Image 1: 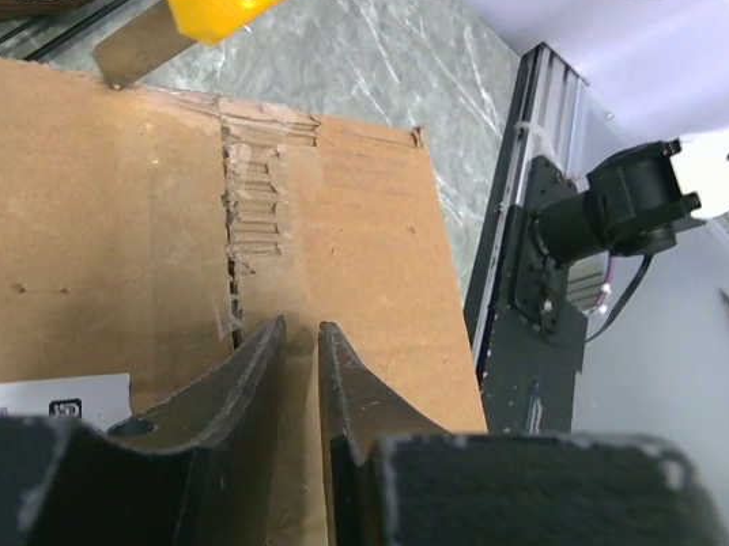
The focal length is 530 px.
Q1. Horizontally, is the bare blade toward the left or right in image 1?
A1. Left

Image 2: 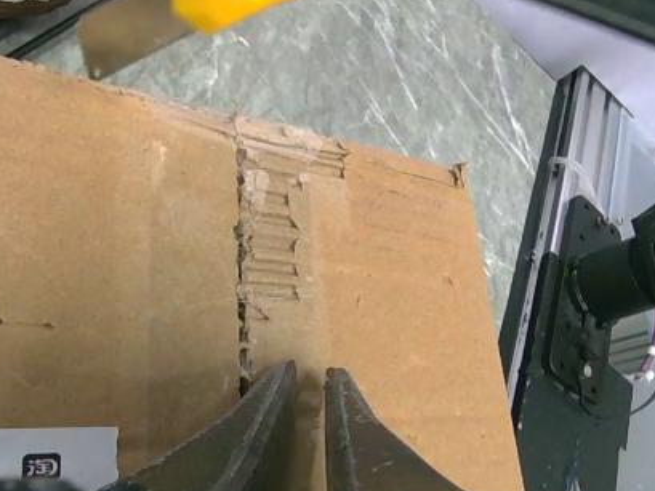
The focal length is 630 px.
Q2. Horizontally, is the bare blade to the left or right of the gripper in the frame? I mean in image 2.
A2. Left

